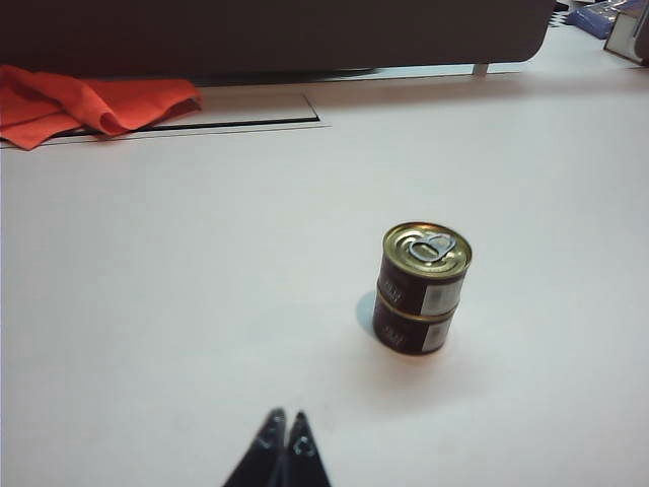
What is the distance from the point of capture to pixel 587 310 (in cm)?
35.1

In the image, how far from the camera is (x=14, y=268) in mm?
350

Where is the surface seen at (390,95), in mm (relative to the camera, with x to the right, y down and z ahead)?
(85, -219, 679)

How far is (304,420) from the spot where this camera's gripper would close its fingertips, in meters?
0.18

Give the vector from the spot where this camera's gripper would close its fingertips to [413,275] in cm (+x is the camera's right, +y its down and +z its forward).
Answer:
(5.5, -2.0, 17.0)

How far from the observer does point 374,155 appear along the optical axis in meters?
0.53

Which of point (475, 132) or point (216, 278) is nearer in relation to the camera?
point (216, 278)

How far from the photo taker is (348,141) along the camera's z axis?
55.4 centimetres

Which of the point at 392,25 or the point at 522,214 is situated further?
the point at 392,25

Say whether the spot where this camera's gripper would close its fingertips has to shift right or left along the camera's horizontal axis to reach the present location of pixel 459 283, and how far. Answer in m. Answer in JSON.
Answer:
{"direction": "right", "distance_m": 0.085}

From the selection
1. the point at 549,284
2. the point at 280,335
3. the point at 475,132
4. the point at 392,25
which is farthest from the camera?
the point at 392,25

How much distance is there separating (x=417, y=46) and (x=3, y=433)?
67.7cm

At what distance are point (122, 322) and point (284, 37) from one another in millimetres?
472

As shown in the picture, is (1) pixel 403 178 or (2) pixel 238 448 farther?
(1) pixel 403 178

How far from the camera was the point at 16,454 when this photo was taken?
24.1 cm

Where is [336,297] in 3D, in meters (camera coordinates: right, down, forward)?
(0.002, 0.040, 0.346)

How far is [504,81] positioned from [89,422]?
0.75 metres

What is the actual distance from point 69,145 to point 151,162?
0.10 meters

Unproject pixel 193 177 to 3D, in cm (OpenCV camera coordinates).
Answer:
(-14.2, -6.9, 46.9)

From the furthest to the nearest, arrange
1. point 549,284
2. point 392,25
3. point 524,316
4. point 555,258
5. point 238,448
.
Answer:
point 392,25 > point 555,258 > point 549,284 > point 524,316 > point 238,448

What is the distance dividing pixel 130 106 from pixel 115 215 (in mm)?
207

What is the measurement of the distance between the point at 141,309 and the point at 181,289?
31 mm

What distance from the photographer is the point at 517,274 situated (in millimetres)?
380

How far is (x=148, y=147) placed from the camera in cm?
51.0

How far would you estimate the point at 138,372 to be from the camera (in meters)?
0.28

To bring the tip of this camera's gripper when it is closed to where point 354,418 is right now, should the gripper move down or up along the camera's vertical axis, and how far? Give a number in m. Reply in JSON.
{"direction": "down", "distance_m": 0.063}

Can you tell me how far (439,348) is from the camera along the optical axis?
0.31 m
